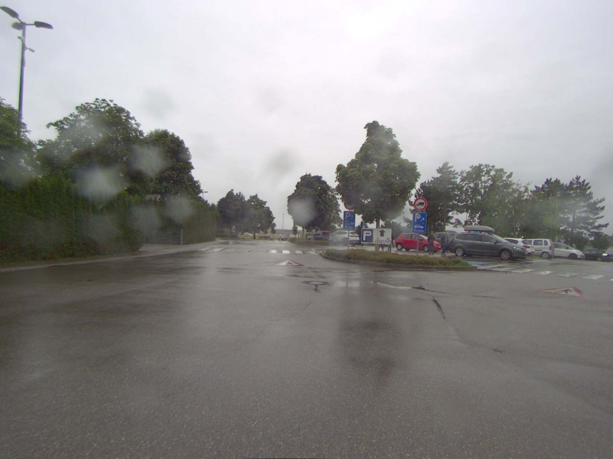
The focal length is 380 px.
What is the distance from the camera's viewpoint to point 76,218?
14.5 meters

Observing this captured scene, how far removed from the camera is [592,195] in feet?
203

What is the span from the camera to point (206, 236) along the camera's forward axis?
35.5 m

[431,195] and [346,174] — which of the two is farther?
[431,195]

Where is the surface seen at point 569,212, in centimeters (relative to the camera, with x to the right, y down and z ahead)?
(4218, -259, 6278)

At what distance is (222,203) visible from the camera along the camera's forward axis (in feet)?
177

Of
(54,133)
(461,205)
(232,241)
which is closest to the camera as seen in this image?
(54,133)

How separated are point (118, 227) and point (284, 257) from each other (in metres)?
7.77

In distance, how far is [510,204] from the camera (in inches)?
2225

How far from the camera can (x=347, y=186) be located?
1823 centimetres

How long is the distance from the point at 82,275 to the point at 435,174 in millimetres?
60778

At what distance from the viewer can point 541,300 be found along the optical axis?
28.6ft

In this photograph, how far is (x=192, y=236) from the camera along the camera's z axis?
28269mm

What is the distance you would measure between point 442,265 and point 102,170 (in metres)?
20.4

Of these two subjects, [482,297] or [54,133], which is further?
[54,133]

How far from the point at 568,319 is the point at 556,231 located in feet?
208

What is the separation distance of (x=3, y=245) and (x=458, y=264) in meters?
17.2

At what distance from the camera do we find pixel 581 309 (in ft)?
25.5

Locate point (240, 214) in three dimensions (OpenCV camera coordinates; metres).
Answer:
(-10.91, -2.48, 62.00)

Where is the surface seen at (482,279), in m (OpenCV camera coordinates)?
(5.55, 1.52, 12.17)

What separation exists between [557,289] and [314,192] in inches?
1150

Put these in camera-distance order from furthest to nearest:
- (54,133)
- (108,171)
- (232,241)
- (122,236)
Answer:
(232,241) > (54,133) > (108,171) > (122,236)

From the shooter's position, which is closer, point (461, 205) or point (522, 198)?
point (522, 198)
